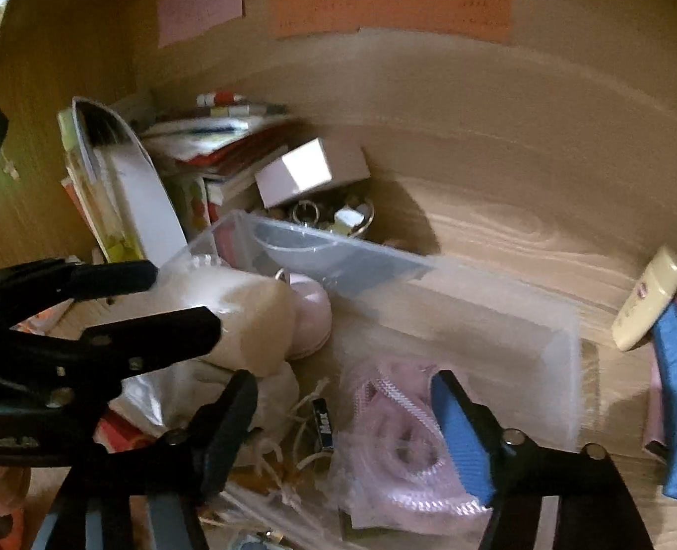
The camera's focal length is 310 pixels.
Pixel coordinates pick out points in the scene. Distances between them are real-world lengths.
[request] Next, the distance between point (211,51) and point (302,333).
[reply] 31.2 cm
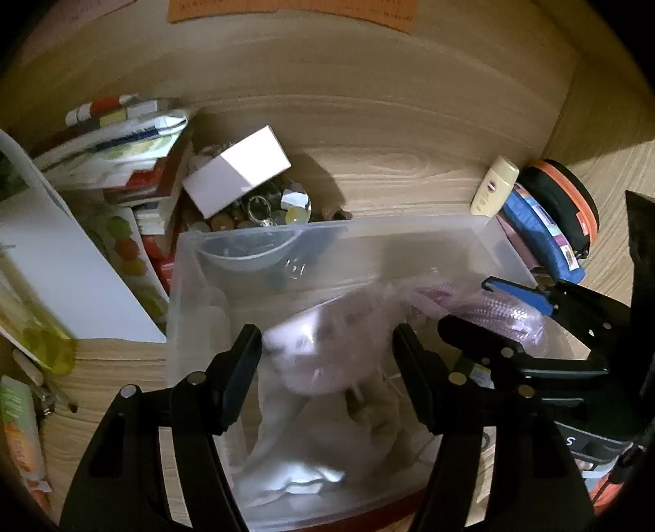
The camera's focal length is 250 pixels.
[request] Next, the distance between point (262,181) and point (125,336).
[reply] 16.8 cm
